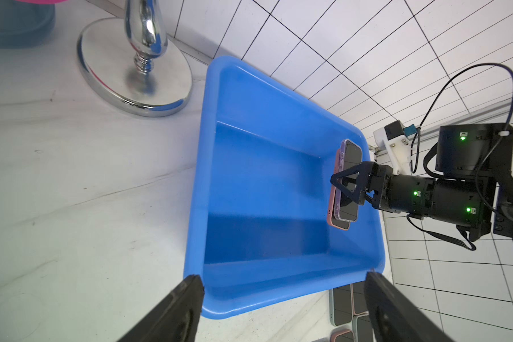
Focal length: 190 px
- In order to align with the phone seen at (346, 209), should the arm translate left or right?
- Right
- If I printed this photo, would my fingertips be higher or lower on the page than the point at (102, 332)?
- Higher
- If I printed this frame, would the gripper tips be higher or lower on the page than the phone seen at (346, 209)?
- Lower
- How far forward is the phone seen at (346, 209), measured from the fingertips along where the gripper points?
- Approx. 201 mm
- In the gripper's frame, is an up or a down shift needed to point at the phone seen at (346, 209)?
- Down
